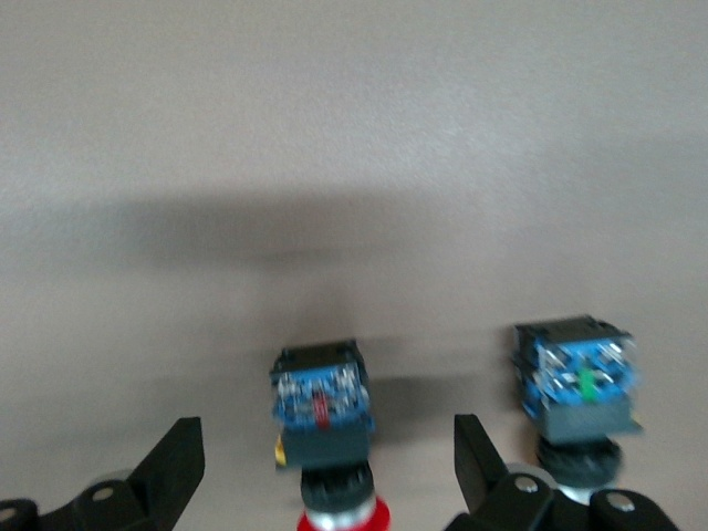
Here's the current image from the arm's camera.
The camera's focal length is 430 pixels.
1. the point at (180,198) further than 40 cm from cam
no
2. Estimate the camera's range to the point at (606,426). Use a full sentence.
The depth of the point at (606,426) is 15.6 cm.
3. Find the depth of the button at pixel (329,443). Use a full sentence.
From where the picture was taken, the button at pixel (329,443) is about 16.0 cm away.
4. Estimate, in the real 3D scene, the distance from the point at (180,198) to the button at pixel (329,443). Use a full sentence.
The distance from the point at (180,198) to the button at pixel (329,443) is 11.0 cm.
